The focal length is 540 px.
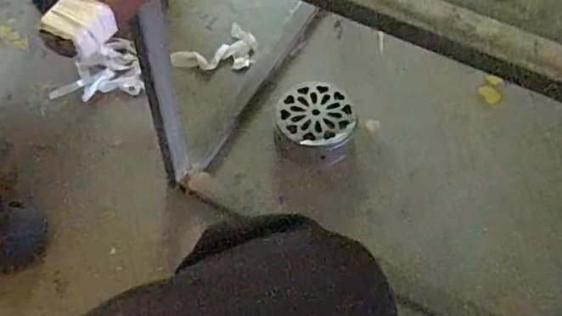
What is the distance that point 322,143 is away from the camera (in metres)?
0.877

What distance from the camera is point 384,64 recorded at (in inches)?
43.22

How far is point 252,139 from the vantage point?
35.71 inches

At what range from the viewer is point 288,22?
1115mm

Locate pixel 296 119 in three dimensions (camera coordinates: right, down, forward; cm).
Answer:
(2.6, -6.4, 89.8)

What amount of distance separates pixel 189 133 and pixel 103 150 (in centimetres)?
15.0

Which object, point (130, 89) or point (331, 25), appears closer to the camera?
point (130, 89)

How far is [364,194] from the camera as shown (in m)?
0.872

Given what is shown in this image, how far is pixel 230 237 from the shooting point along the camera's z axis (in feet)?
1.256

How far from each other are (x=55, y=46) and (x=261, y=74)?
637 mm

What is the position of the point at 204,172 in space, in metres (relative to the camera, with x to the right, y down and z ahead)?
(-0.124, 0.023, 0.873)

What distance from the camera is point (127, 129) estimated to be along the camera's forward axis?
36.85 inches

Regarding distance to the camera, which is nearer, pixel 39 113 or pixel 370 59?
pixel 39 113

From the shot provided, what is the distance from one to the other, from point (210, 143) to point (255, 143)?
0.079 m

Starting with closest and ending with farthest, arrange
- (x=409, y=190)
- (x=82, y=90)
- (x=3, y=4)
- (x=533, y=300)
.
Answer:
(x=533, y=300) → (x=409, y=190) → (x=82, y=90) → (x=3, y=4)

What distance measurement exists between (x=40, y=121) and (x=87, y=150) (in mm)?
110

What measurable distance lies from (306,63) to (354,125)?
281mm

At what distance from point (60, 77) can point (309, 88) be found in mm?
458

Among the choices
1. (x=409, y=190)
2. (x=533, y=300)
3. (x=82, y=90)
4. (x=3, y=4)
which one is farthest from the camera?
(x=3, y=4)

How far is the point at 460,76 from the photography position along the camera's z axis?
41.75 inches

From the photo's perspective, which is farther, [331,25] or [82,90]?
[331,25]

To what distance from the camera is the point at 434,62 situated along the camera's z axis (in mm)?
1074

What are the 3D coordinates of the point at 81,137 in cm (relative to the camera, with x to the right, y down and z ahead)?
(-34.7, -3.6, 94.1)
